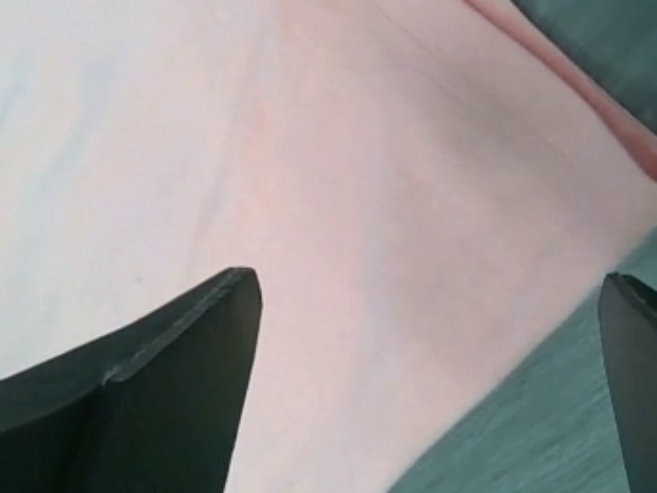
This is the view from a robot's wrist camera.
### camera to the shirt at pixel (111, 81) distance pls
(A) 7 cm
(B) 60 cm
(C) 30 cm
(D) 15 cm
C

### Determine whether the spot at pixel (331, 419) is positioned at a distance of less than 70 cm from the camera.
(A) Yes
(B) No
A

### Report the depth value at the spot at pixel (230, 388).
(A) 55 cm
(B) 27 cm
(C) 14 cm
C

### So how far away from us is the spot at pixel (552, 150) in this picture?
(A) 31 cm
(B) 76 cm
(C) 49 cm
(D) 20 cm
D

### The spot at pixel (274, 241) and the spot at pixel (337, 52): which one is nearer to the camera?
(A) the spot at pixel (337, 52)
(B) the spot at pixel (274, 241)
A

